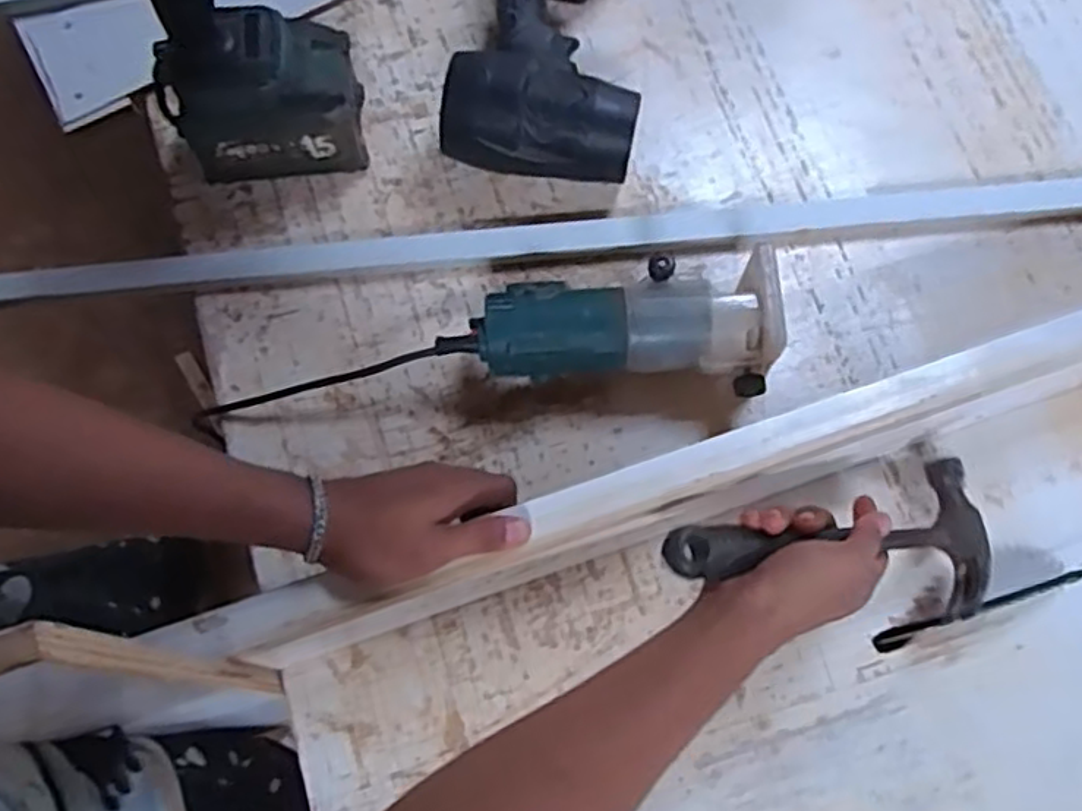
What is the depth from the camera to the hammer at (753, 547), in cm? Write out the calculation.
Edges: (662, 560), (963, 477)
Real size across the view: about 20.4 cm
Size in the image = sqrt((963 - 662)^2 + (560 - 477)^2) = 312 px
Focal length: about 840 px
Depth = focal length * real size / size in the image = 840 * 20.4 / 312 = 54.9 cm
